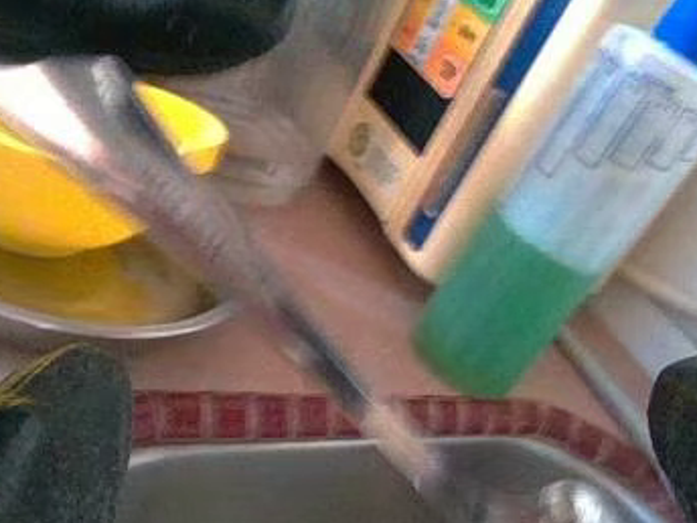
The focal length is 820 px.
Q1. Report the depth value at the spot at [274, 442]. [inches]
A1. 12.6 in

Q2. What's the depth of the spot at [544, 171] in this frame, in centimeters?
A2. 35.5 cm

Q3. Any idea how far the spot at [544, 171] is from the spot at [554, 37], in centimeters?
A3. 6.2 cm

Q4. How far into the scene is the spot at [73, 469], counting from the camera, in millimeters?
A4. 77 mm

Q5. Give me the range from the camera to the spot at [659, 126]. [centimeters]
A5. 32.8 cm

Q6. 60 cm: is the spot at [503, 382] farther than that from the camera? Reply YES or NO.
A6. NO

